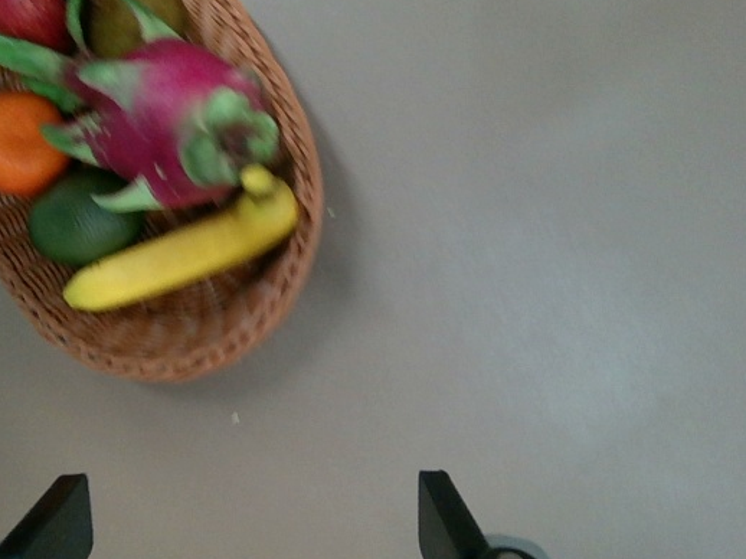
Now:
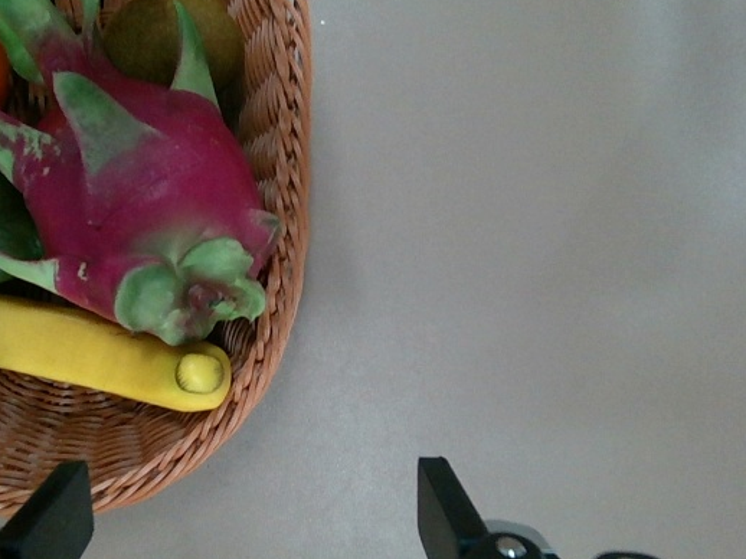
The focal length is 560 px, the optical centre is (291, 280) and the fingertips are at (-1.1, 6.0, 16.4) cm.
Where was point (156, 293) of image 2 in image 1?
[204, 152]
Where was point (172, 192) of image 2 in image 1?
[176, 89]
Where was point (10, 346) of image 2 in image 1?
[159, 268]
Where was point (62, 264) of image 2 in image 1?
[146, 174]
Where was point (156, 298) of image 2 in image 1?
[206, 155]
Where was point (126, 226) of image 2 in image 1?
[163, 125]
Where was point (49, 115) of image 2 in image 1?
[90, 103]
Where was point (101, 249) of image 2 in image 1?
[160, 149]
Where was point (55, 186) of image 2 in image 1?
[117, 137]
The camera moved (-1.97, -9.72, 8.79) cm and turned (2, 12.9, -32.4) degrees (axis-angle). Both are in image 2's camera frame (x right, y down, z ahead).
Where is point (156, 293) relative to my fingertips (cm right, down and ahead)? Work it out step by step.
Match in image 1: (204, 152)
Lens distortion: small
With the camera's turn undone = (204, 152) rotated by (-2, -12.9, 32.4) degrees = (159, 103)
Shift in y = 103 - 293 = -190 px
Pixels from centre = 103 - 280 = -177 px
Depth = (focal length * move down - pixels from centre * move ahead) / shift = (560 * (-9.72) - (-177) * 8.79) / (-190) = (-5443.2 - (-1555.83)) / (-190) = -3887.37 / (-190) = 20.5 cm
Right of the camera = (x - centre x) * depth / focal length = (156 - 291) * 20.5 / 560 = -4.9 cm
Down from the camera = (y - centre y) * depth / focal length = (293 - 280) * 20.5 / 560 = 0.5 cm
From the fingertips = (right, down, depth) - fingertips = (-4.9, 0.5, 20.5) - (-1.1, 6.0, 16.4) = (-3.8, -5.5, 4.1) cm
Between the fingers? no
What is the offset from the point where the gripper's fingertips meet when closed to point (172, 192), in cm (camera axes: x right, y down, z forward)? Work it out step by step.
Match in image 1: (176, 89)
Lens distortion: small
With the camera's turn undone = (176, 89) rotated by (-2, -12.9, 32.4) degrees = (169, 32)
Shift in y = 32 - 192 = -160 px
Pixels from centre = 32 - 280 = -248 px
Depth = (focal length * move down - pixels from centre * move ahead) / shift = (560 * (-9.72) - (-248) * 8.79) / (-160) = (-5443.2 - (-2179.92)) / (-160) = -3263.28 / (-160) = 20.4 cm
Right of the camera = (x - centre x) * depth / focal length = (172 - 291) * 20.4 / 560 = -4.3 cm
Down from the camera = (y - centre y) * depth / focal length = (192 - 280) * 20.4 / 560 = -3.2 cm
From the fingertips = (right, down, depth) - fingertips = (-4.3, -3.2, 20.4) - (-1.1, 6.0, 16.4) = (-3.2, -9.2, 4.0) cm
Between the fingers? no
